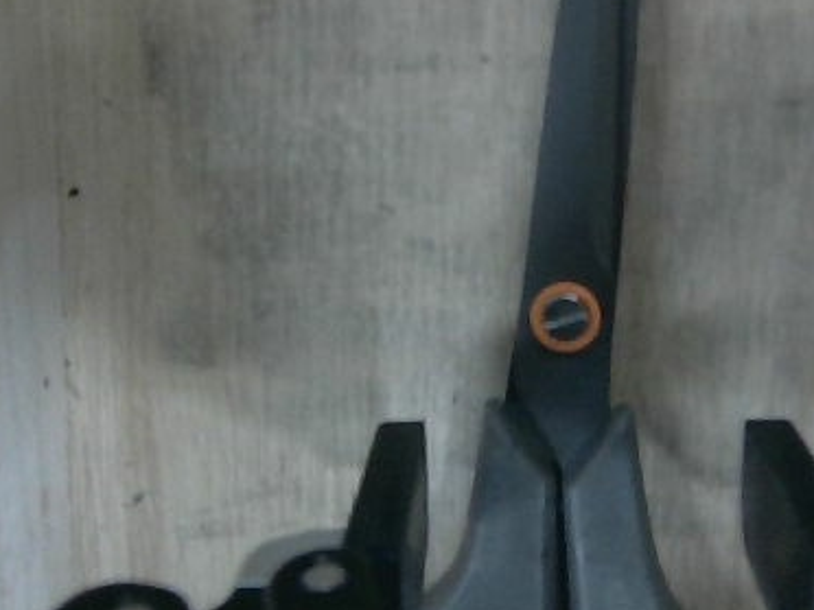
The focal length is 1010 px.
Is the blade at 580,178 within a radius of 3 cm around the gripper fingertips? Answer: Nope
